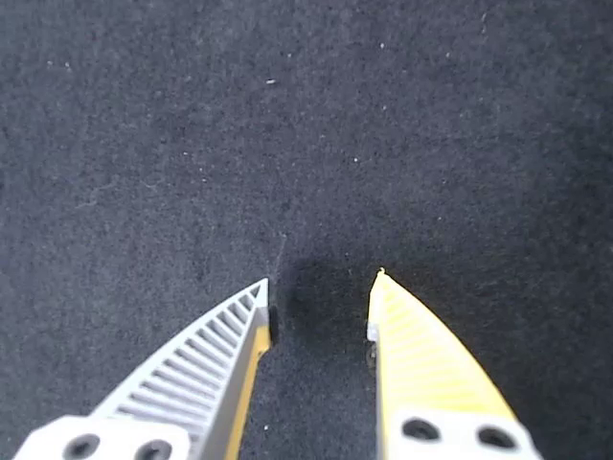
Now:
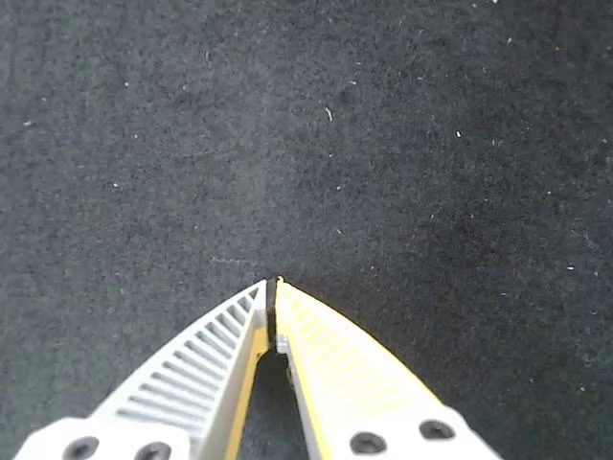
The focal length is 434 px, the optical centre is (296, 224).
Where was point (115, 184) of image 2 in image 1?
[355, 159]
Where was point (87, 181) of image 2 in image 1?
[326, 153]
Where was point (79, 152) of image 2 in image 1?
[320, 120]
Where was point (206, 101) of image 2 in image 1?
[469, 72]
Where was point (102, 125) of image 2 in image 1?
[349, 91]
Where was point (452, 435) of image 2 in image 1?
on the gripper
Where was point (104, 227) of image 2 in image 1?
[339, 204]
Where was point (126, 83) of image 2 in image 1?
[381, 44]
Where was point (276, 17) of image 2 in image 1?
out of view
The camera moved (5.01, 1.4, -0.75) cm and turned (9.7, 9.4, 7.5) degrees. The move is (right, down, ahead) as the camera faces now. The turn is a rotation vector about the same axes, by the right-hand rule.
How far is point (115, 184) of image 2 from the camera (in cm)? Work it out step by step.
In image 1: (355, 159)
Lens distortion: small
With the camera's turn undone = (355, 159) rotated by (-9.7, -9.4, -7.5) degrees = (279, 231)
Parallax in x = 279 − 115 = 164 px
Pixels from centre = 279 − 296 = -17 px
Depth = (focal length × move right − pixels from centre × move ahead) / parallax = (434 × 5.01 − (-17) × (-0.75)) / 164 = (2174.34 − 12.75) / 164 = 2161.59 / 164 = 13.2 cm
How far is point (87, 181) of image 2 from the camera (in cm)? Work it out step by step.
In image 1: (326, 153)
Lens distortion: small
With the camera's turn undone = (326, 153) rotated by (-9.7, -9.4, -7.5) degrees = (250, 228)
Parallax in x = 250 − 87 = 163 px
Pixels from centre = 250 − 296 = -46 px
Depth = (focal length × move right − pixels from centre × move ahead) / parallax = (434 × 5.01 − (-46) × (-0.75)) / 163 = (2174.34 − 34.5) / 163 = 2139.84 / 163 = 13.1 cm
